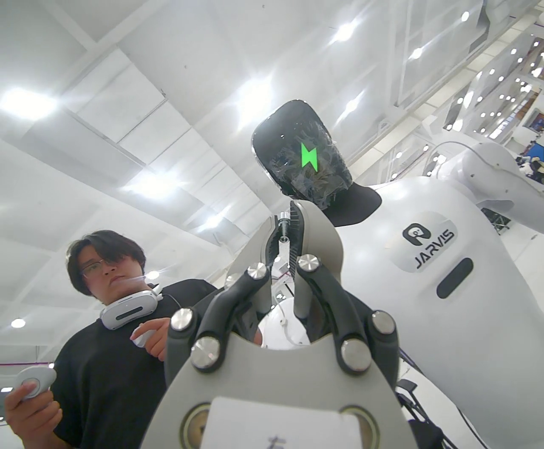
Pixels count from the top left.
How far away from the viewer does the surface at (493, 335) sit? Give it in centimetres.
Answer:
Looks like 25.7 cm.
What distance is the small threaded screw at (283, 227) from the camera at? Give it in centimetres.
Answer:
Around 11.8 cm.
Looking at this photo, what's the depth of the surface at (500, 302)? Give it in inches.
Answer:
10.5 in or so.
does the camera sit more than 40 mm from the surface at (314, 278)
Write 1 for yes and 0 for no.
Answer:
1
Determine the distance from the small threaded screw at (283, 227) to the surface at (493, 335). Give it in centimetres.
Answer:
Straight line: 35.4 cm.
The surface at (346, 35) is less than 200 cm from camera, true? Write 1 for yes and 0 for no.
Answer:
0
